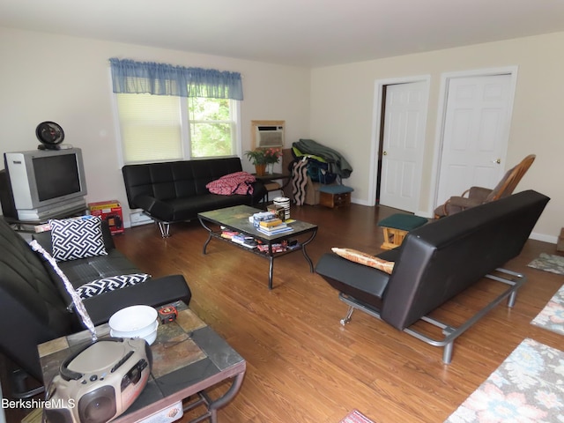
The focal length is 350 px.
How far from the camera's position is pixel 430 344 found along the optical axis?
202 centimetres

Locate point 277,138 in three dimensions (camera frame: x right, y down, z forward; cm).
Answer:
(-8, -127, 619)

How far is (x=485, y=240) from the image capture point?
2.07 metres

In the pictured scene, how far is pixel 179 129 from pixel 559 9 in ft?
14.4

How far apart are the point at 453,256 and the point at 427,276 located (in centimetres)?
21

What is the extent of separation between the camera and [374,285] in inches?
78.9

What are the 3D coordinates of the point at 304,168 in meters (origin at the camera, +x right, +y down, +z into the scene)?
(0.37, -0.71, 5.89)

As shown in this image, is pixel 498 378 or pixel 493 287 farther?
pixel 493 287

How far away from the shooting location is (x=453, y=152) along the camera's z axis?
4.86 meters

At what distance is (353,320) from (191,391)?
61.0 inches

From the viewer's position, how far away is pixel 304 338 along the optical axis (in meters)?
2.31

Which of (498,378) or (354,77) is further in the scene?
(354,77)

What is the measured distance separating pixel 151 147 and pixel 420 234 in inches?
163

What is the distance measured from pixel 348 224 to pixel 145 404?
405 cm

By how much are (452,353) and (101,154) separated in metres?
4.30

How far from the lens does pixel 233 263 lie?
3.52 m

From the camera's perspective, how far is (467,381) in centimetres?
192

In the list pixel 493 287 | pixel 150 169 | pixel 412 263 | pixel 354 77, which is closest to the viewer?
pixel 412 263

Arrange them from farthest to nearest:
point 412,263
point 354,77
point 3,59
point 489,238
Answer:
1. point 354,77
2. point 3,59
3. point 489,238
4. point 412,263

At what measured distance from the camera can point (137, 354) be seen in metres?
1.13

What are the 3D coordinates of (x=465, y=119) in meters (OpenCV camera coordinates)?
(2.42, -1.21, 4.67)

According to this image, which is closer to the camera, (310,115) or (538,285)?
(538,285)

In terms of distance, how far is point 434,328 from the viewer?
2.41 meters
